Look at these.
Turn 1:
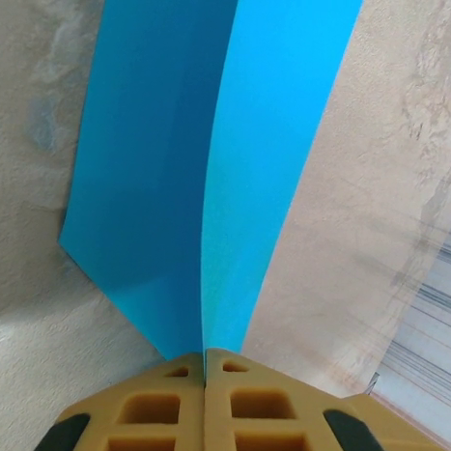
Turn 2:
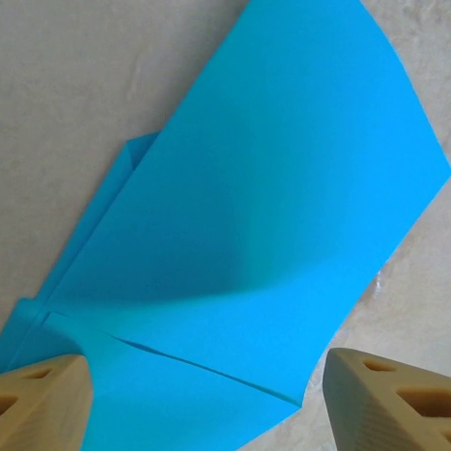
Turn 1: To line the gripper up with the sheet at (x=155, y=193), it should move 1.0 centimeters to the left and 4.5 centimeters up.
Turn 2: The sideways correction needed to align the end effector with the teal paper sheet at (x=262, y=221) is 1.7 centimeters to the right.
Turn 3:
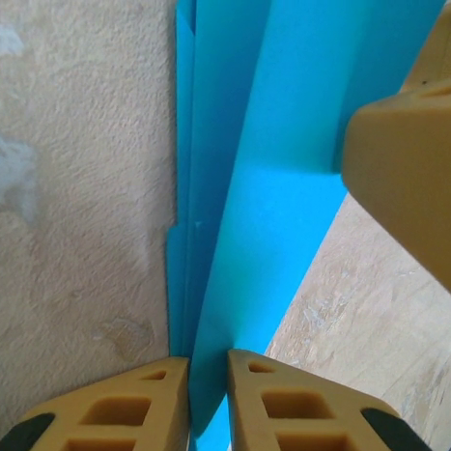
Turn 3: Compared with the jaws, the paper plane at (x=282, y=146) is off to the right.
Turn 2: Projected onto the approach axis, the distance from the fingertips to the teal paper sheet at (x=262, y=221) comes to 3.0 centimeters.
